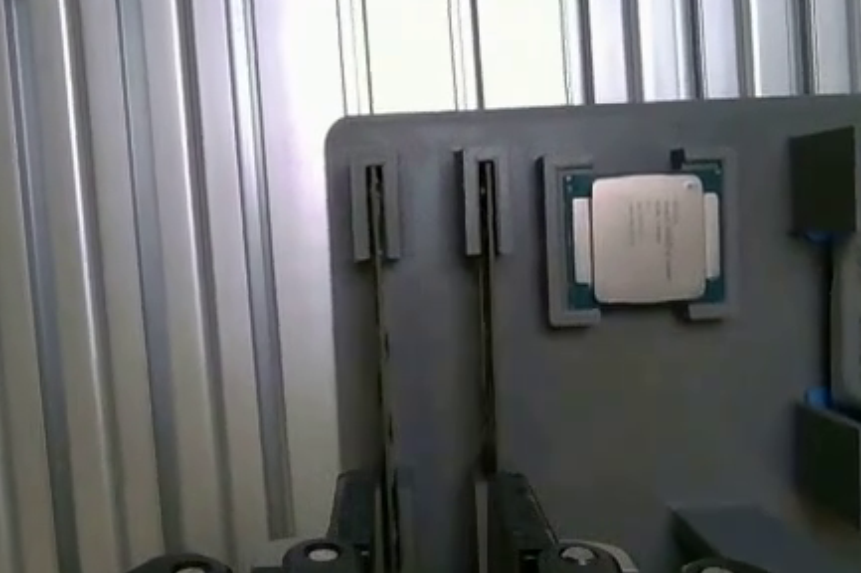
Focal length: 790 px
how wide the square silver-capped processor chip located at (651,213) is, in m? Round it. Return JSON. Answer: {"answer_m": 0.04}
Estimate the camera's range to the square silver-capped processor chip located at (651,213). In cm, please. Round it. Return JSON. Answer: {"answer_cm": 26}
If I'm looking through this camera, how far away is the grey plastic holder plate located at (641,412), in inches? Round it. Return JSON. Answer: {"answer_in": 11}
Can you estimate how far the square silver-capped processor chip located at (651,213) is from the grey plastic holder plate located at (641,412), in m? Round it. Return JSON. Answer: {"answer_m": 0.07}
